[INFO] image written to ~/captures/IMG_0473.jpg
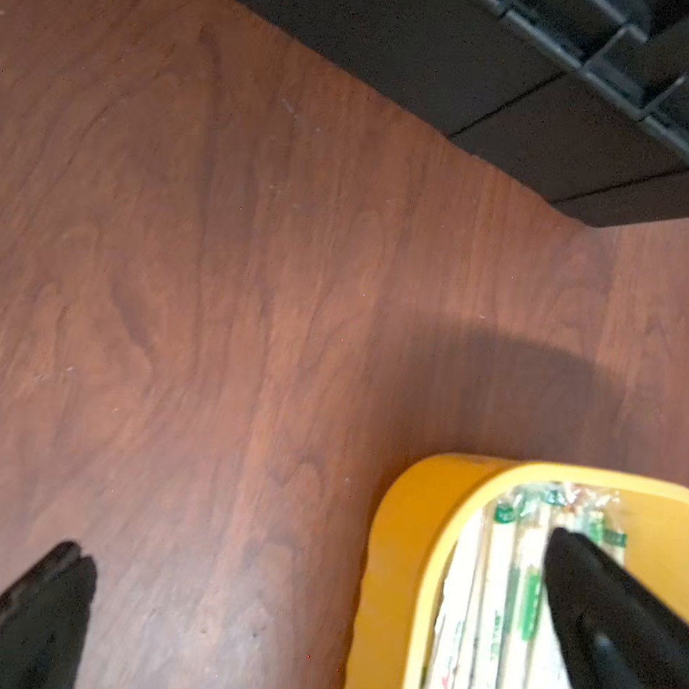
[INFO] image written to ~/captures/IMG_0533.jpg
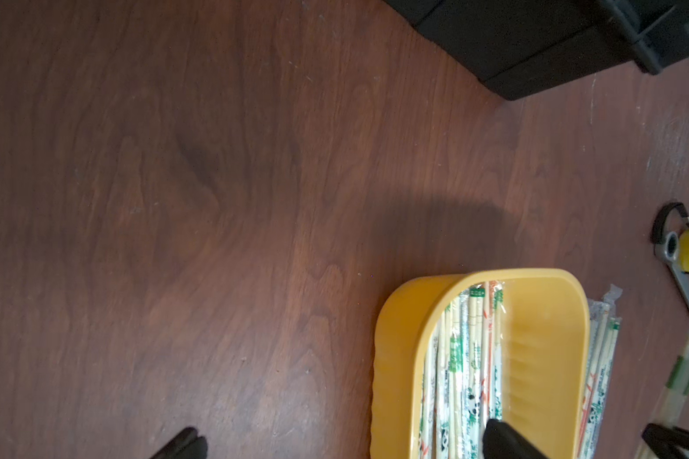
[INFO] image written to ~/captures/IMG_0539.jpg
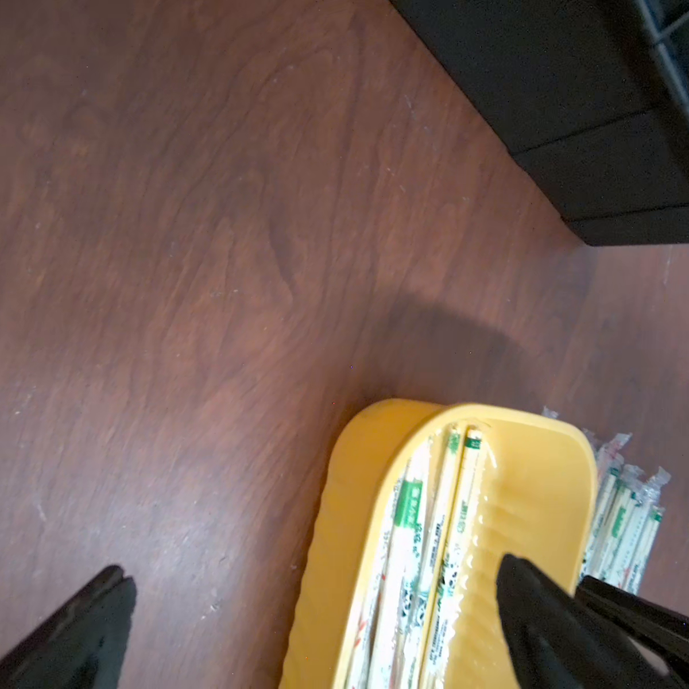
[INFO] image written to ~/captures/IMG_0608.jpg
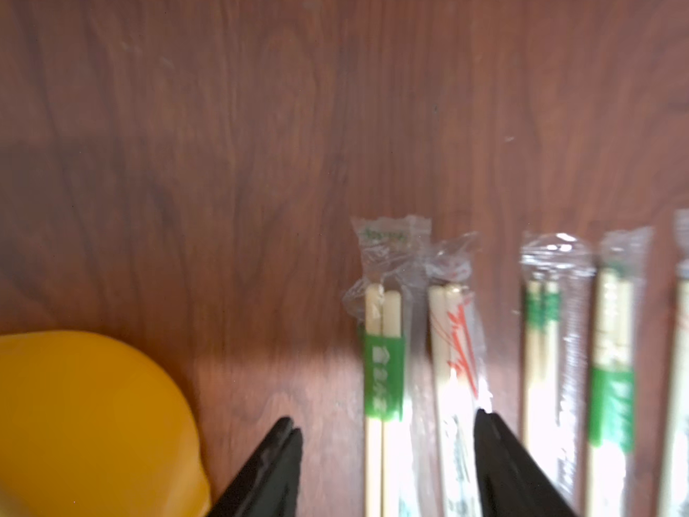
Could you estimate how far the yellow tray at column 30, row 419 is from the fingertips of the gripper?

~8.9 cm.

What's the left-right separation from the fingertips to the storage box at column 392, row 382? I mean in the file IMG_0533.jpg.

2.7 cm to the right.

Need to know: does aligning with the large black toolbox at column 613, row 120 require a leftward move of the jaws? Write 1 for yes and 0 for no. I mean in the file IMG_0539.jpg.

0

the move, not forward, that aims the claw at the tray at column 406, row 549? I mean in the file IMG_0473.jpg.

3.1 cm to the right; 8.6 cm down.

